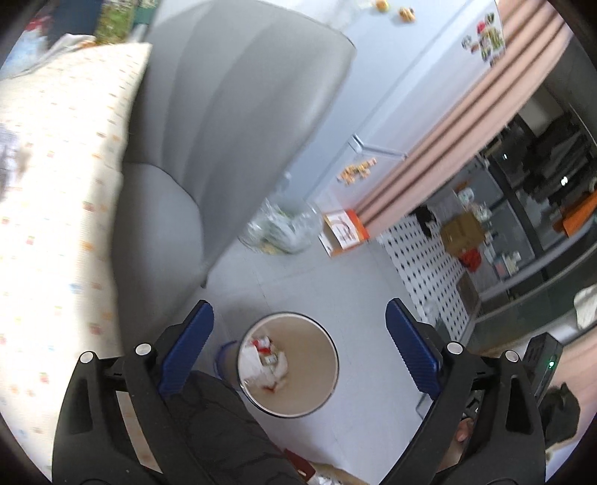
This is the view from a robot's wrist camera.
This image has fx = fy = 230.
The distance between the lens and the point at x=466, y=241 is 1.9 meters.
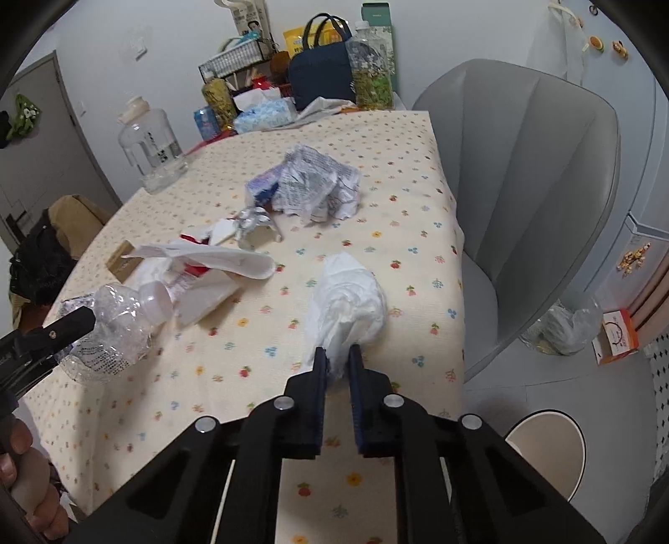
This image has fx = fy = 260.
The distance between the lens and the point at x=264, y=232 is 0.2 meters.
